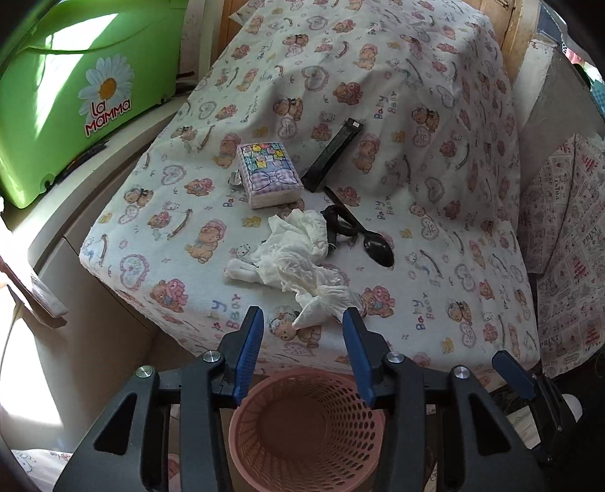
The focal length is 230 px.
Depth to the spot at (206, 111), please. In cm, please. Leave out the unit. 27.1
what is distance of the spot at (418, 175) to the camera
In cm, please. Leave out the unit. 26.6
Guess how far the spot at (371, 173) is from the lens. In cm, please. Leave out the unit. 26.0
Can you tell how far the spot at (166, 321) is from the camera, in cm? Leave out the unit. 21.0
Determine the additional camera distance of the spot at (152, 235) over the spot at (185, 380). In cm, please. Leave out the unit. 12.4
